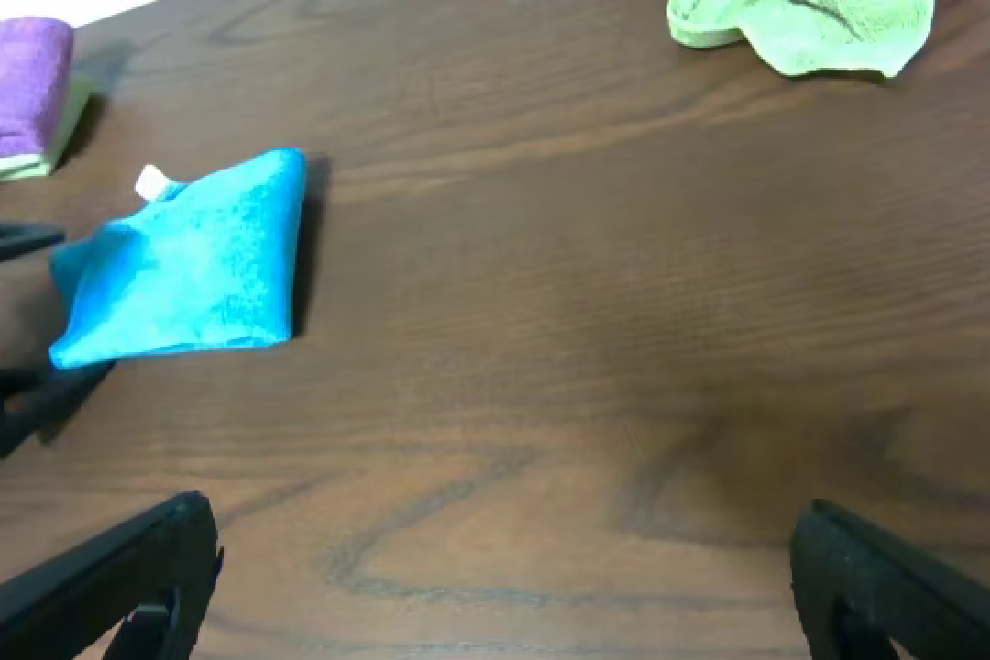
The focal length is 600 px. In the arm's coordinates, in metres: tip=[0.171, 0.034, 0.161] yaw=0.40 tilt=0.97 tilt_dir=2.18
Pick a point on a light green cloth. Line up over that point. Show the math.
Light green cloth: pixel (809, 35)
Going straight down, the gripper lands at: (619, 616)
Error right in the image ~ 0.133 m
Error up in the image ~ 0.284 m
Image right, in the arm's axes = (cos(yaw), sin(yaw)) = (cos(0.40), sin(0.40)) = (0.921, 0.389)
Image up, in the arm's axes = (-sin(yaw), cos(yaw)) = (-0.389, 0.921)
Move = error right * image right + error up * image up = 0.133 * (0.921, 0.389) + 0.284 * (-0.389, 0.921) = (0.012, 0.313) m
Target = tip + move = (0.171, 0.034) + (0.012, 0.313) = (0.183, 0.347) m
Distance to move = sqrt(0.012**2 + 0.313**2) = 0.313 m
Lined up before moving (within 0.02 m)? 0.313 >= 0.02, so no
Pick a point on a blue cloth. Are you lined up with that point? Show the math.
Blue cloth: pixel (175, 283)
Going straight down, the gripper lands at: (619, 616)
Error right in the image ~ -0.232 m
Error up in the image ~ 0.172 m
Image right, in the arm's axes = (cos(yaw), sin(yaw)) = (cos(0.40), sin(0.40)) = (0.921, 0.389)
Image up, in the arm's axes = (-sin(yaw), cos(yaw)) = (-0.389, 0.921)
Move = error right * image right + error up * image up = -0.232 * (0.921, 0.389) + 0.172 * (-0.389, 0.921) = (-0.281, 0.068) m
Target = tip + move = (0.171, 0.034) + (-0.281, 0.068) = (-0.110, 0.102) m
Distance to move = sqrt((-0.281)**2 + 0.068**2) = 0.289 m
Lined up (within 0.02 m)? 0.289 >= 0.02, so no
